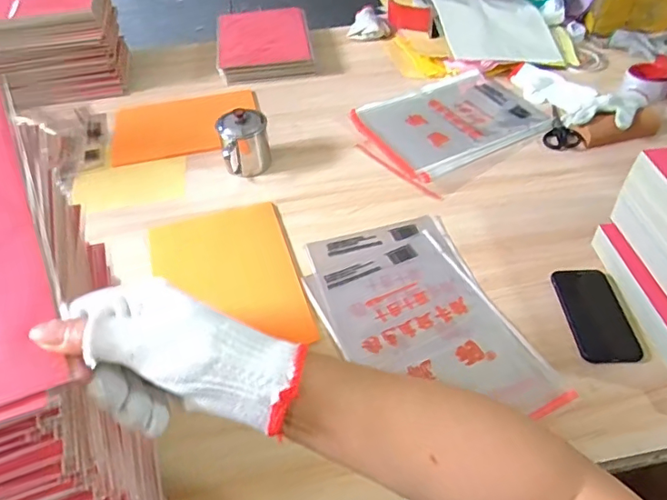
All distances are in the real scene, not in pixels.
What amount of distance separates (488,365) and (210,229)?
0.476 metres

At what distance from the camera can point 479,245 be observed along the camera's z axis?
797 mm

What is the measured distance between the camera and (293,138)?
1.060m

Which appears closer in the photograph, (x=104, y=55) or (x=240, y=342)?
(x=240, y=342)

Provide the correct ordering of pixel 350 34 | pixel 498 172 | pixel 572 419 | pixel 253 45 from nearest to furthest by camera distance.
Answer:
pixel 572 419, pixel 498 172, pixel 253 45, pixel 350 34

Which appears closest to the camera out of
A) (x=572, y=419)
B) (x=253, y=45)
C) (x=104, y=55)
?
(x=572, y=419)

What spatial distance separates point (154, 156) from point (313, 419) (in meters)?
0.841

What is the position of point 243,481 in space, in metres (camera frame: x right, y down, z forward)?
(-0.104, 0.267, 0.590)

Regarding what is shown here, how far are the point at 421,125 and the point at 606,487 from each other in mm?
865

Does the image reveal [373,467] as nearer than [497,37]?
Yes

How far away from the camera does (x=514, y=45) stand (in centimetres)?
123.2

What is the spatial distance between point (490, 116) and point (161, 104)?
0.716 m

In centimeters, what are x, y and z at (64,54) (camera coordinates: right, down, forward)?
(-59.4, -43.1, 112.7)

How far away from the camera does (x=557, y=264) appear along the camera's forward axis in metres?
0.816

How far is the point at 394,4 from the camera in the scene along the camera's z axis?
1.363 meters

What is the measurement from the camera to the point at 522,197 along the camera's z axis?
876 mm

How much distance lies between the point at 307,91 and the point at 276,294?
61.2 centimetres

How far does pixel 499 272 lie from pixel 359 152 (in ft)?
1.264

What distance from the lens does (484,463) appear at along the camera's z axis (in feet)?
0.953

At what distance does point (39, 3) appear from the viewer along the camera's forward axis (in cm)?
120.2

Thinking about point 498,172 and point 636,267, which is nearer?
point 636,267

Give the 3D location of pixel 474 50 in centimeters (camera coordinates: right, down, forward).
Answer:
(34.7, -49.0, 125.6)

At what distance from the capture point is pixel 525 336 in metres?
0.676
